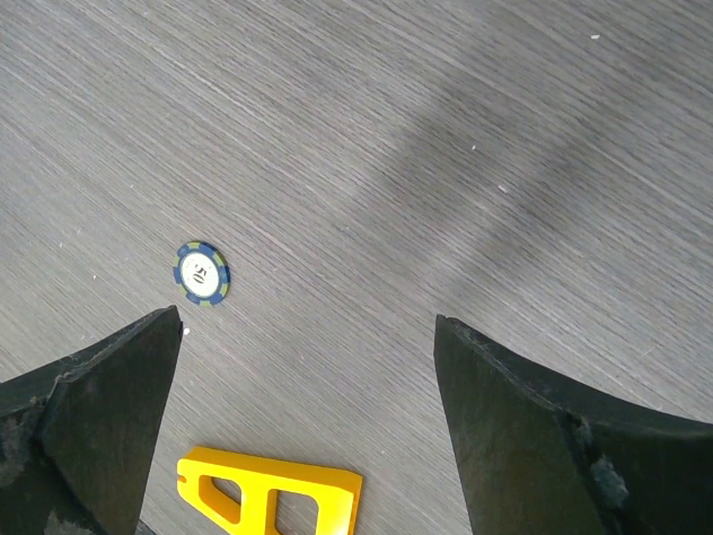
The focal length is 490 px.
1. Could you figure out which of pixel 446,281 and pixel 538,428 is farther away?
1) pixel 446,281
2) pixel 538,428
1
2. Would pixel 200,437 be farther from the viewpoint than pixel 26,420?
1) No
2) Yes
2
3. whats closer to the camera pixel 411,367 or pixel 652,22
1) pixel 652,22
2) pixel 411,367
1
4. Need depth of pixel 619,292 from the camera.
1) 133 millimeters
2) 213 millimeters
2
